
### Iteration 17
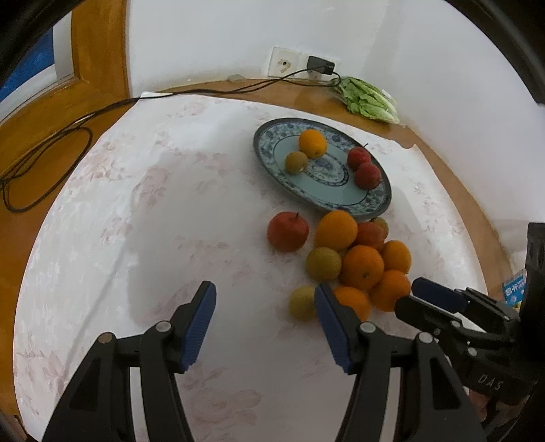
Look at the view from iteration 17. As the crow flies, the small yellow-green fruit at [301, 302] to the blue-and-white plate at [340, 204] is 11.8 cm.

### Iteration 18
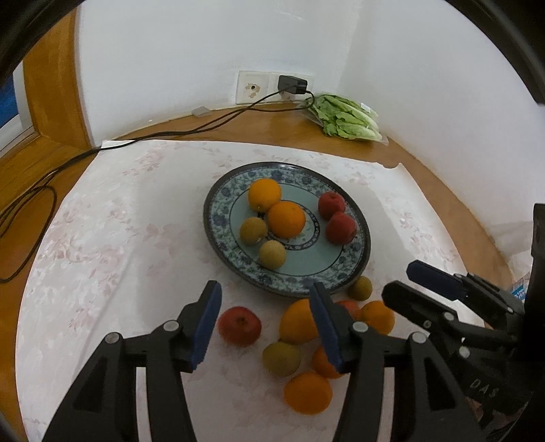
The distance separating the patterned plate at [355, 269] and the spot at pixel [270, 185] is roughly 11.5 cm.
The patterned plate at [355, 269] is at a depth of 18.3 cm.

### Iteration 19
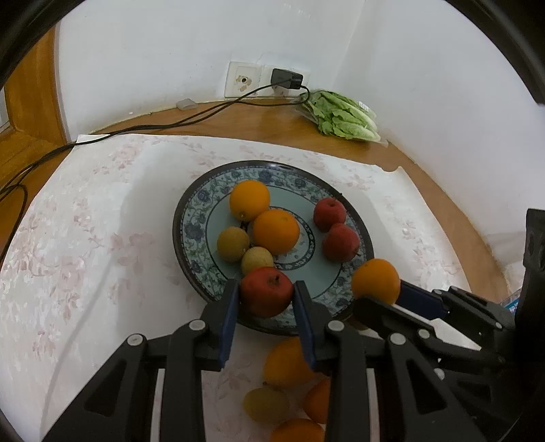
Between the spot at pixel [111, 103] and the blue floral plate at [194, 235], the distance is 31.2 cm.
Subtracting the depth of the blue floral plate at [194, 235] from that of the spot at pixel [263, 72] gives 22.6 cm.

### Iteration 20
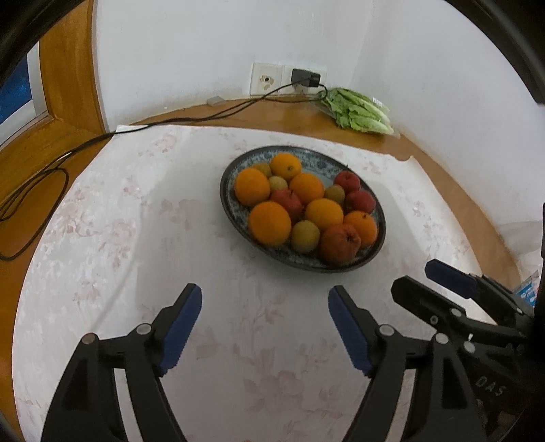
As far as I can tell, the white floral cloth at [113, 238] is 15.6 cm from the camera.
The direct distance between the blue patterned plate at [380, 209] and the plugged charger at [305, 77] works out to 40.2 cm.
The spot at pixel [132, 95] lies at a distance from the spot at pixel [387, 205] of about 46.1 cm.
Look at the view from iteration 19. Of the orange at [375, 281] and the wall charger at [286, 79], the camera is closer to the orange.
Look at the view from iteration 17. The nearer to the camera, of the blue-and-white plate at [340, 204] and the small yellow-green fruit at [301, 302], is the small yellow-green fruit.
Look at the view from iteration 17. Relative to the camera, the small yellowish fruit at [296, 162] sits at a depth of 19.8 cm.
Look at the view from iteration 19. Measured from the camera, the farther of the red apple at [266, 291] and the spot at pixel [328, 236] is the spot at pixel [328, 236].
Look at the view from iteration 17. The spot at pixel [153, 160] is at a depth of 19.2 cm.
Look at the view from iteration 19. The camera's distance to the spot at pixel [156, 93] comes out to 28.2 cm.
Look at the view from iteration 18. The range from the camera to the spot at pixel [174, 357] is 6.1 cm.
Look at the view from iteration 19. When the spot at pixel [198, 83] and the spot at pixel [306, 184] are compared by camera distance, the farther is the spot at pixel [198, 83].
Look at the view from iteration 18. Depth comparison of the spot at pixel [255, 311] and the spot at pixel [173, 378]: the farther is the spot at pixel [255, 311].
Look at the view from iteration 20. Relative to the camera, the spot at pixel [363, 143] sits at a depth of 37.0 cm.
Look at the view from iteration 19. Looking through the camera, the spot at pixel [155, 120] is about 28.5 cm away.
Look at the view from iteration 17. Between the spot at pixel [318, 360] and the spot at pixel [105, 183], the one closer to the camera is the spot at pixel [318, 360].
